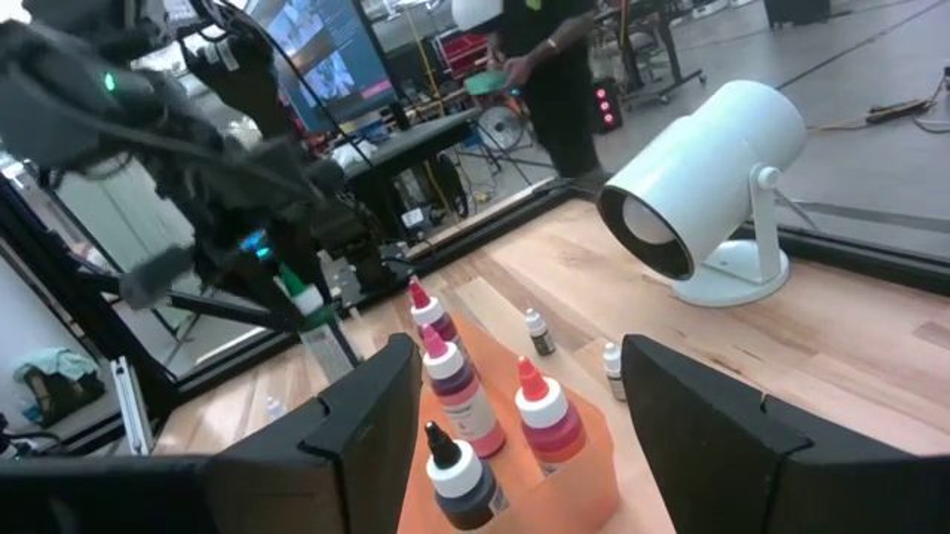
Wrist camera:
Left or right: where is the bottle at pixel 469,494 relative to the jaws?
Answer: left
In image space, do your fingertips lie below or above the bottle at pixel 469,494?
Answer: above
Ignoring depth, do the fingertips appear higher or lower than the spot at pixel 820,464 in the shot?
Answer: higher
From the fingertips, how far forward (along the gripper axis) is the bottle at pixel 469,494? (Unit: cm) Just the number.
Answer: 9.9
